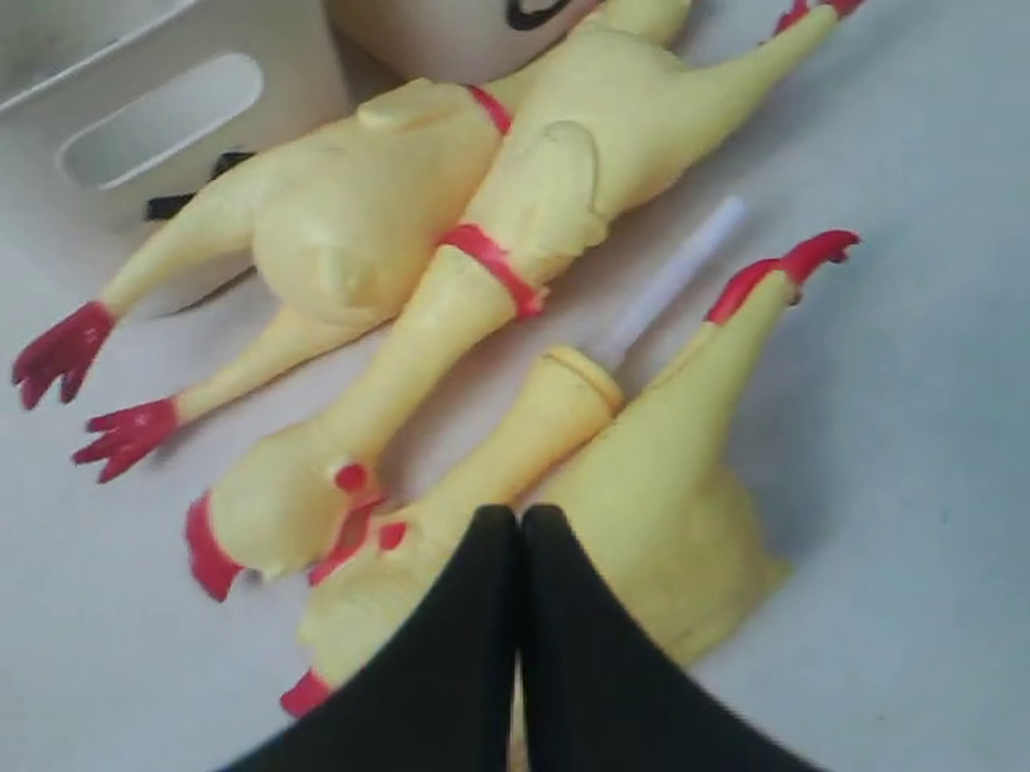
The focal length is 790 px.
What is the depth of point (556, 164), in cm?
30.2
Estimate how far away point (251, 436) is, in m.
0.360
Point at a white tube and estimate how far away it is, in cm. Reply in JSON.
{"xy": [605, 346], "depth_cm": 34.9}
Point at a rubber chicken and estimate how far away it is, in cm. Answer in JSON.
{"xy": [345, 209], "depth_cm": 30.9}
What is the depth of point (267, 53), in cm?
31.1
